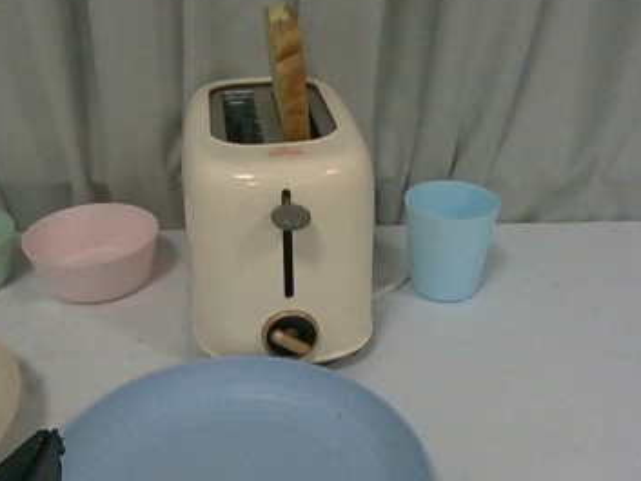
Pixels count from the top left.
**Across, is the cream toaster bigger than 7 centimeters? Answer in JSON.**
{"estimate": true}

